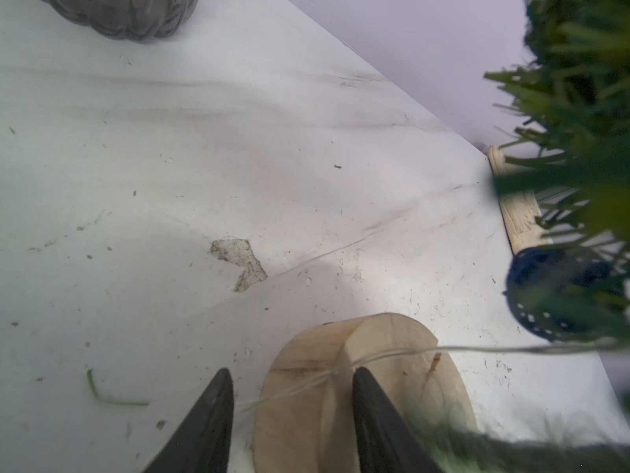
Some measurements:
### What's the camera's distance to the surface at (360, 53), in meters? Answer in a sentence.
The estimated depth of the surface at (360, 53) from the camera is 0.352 meters.

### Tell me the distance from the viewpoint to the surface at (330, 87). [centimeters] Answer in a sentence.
Seen from the camera, the surface at (330, 87) lies at a depth of 26.2 centimeters.

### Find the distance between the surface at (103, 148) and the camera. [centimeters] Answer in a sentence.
Looking through the camera, the surface at (103, 148) is about 12.0 centimeters away.

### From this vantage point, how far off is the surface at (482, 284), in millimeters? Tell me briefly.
The surface at (482, 284) is at a depth of 300 millimeters.

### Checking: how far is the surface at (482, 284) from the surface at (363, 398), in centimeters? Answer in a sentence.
The direct distance between the surface at (482, 284) and the surface at (363, 398) works out to 27.2 centimeters.

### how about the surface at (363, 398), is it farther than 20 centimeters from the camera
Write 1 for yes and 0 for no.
0

